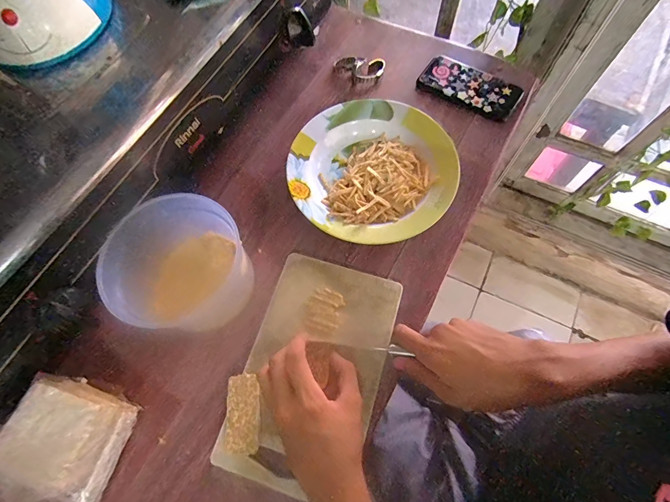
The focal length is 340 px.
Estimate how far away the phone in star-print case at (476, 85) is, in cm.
52.5
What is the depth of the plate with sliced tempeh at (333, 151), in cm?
46.5
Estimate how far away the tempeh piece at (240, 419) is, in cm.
36.8
